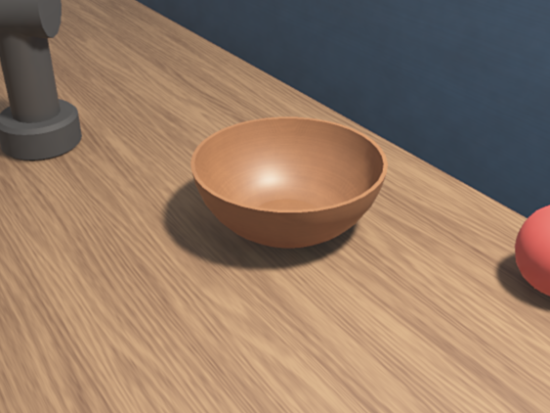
I want to know how far the bowl at (288,179) is from the camera. A rough figure will do. Reply in plain English.
Answer:
The depth at the bowl at (288,179) is 63 centimetres.
Please identify which of point (0,258) and point (345,402) is nearest the camera. Reply in plain English.
Answer:
Between point (345,402) and point (0,258), the nearer to the camera turns out to be point (345,402).
how far away is the bowl at (288,179) from point (212,308)
A rough figure will do. Reply in plain English.
Answer:
A string stretched from point (212,308) to the bowl at (288,179) would measure 17 centimetres.
distance camera point (20,136)
A rough figure will do. Reply in plain English.
Answer:
The camera is separated from point (20,136) by 66 centimetres.
Looking at this photo, would you say point (275,107) is nearer to the camera than point (212,308)?
Answer:
no
What's the camera's distance to point (31,410)? A rough figure will do. Reply in plain English.
Answer:
From the viewpoint of this photo, point (31,410) is 42 centimetres away.
At what distance from the camera does point (250,153) appear? A rough figure will do. Reply in plain English.
Answer:
The estimated depth of point (250,153) from the camera is 62 centimetres.
